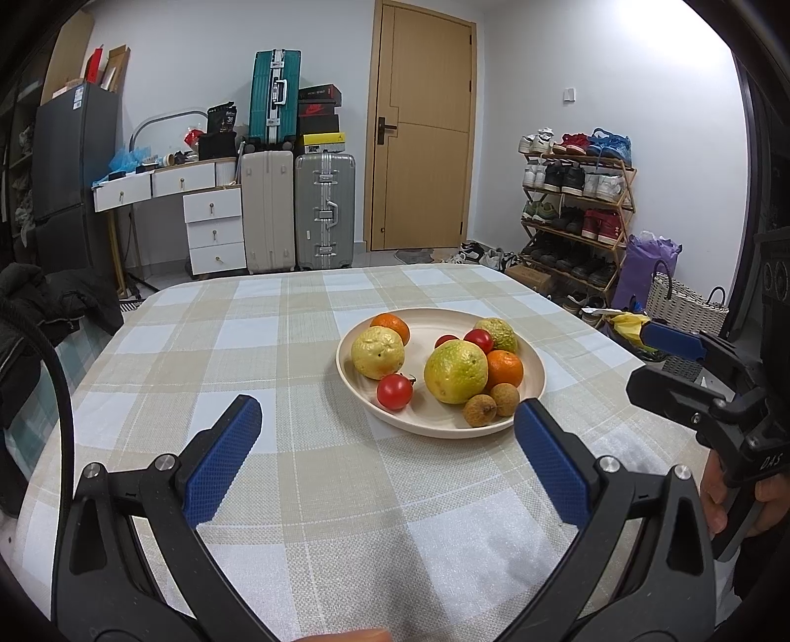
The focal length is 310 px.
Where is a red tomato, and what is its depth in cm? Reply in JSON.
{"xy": [393, 393], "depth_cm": 22.6}
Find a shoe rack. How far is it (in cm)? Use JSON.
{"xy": [623, 208], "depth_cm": 113.1}
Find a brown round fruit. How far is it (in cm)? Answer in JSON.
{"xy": [481, 409], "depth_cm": 21.0}
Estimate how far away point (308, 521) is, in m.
0.145
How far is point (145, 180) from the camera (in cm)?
114.2
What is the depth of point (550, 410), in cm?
24.0
